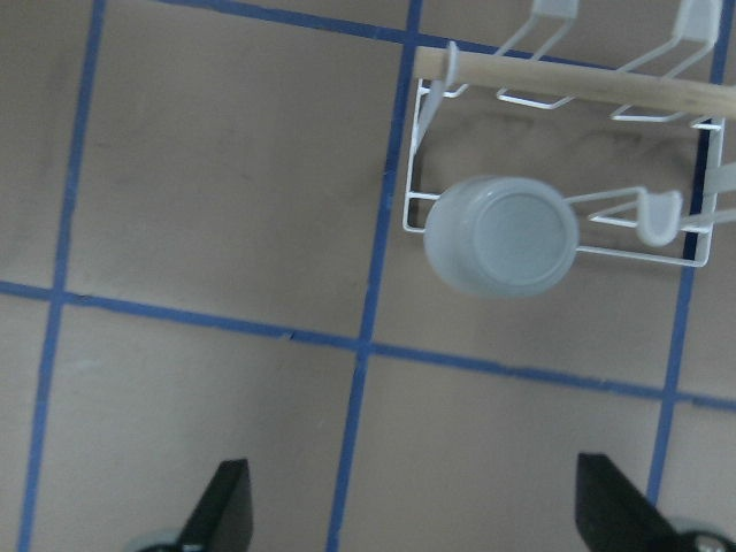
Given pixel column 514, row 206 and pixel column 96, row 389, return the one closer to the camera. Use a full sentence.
Of pixel column 514, row 206 and pixel column 96, row 389, the shallower in depth is pixel column 514, row 206.
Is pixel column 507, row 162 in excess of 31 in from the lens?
No
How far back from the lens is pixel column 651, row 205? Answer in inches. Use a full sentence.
The depth of pixel column 651, row 205 is 10.0 in.
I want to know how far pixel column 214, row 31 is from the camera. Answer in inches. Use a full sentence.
Along the camera's viewing axis, pixel column 214, row 31 is 16.0 in out.
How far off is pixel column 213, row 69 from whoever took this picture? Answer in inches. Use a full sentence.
In this image, the depth of pixel column 213, row 69 is roughly 16.0 in.
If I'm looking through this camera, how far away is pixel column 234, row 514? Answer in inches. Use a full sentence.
Pixel column 234, row 514 appears at a camera distance of 5.1 in.
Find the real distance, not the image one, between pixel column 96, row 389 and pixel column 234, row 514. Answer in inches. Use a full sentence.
The actual distance between pixel column 96, row 389 and pixel column 234, row 514 is close to 13.3 in.
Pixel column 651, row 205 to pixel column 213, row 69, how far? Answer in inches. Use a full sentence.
The segment joining pixel column 651, row 205 and pixel column 213, row 69 has a length of 12.6 in.
